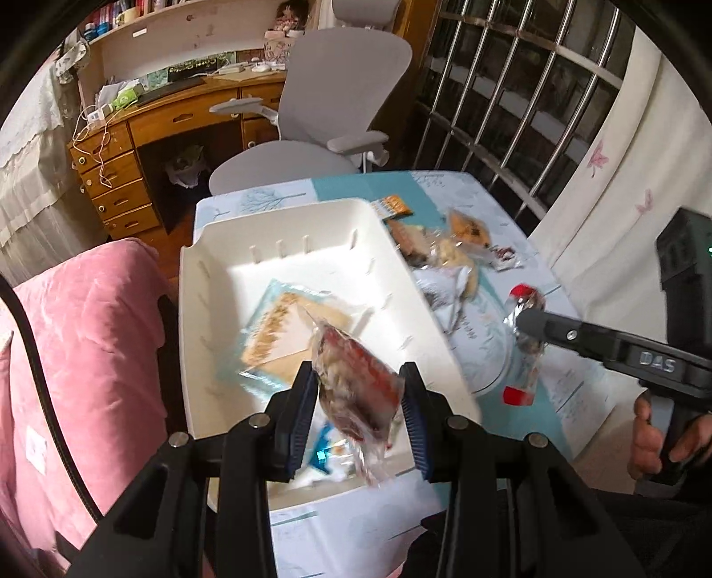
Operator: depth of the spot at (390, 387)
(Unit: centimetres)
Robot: 10.2 centimetres
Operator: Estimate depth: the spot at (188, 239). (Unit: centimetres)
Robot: 121.0 centimetres
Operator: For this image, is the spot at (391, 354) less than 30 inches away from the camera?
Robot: Yes
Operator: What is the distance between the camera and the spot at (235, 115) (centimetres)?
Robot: 85.9 centimetres
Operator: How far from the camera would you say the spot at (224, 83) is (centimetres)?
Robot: 74.0 centimetres
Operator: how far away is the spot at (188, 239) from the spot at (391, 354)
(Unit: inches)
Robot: 51.8 inches
